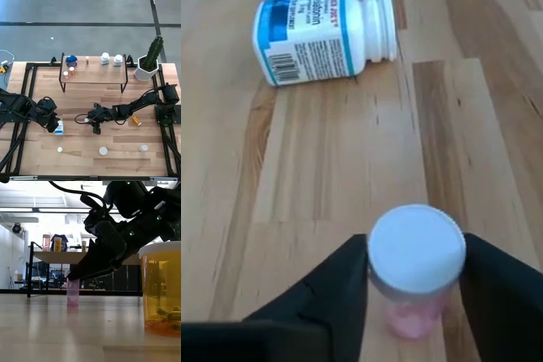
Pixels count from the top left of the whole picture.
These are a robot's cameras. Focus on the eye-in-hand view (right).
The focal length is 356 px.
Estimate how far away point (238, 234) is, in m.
0.171
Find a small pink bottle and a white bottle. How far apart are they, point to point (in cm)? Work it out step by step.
Small pink bottle: pixel (412, 298), depth ≈ 8.8 cm
White bottle: pixel (319, 38), depth ≈ 19.9 cm
Difference in the image plane ≈ 11.9 cm
Depth difference = 19.9 − 8.8 = 11.1 cm
Total distance = √(difference in the image plane² + depth difference²) = √(11.9² + 11.1²) = 16.3 cm
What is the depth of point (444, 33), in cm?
25.0
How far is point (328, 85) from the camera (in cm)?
22.7
